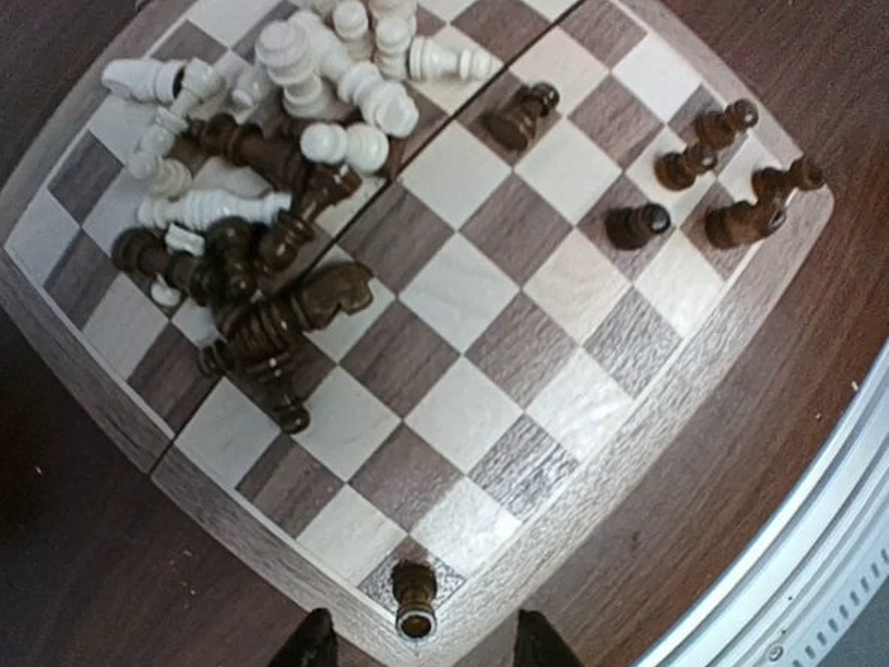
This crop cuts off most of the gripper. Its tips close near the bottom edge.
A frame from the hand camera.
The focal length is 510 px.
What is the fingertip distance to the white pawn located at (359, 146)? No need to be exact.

13 cm

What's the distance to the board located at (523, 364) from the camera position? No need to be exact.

17 cm

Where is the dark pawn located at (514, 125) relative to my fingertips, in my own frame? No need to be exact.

Right: 3 cm; up: 10 cm; forward: 11 cm

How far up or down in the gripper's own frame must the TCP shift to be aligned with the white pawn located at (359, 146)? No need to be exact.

Up: 9 cm

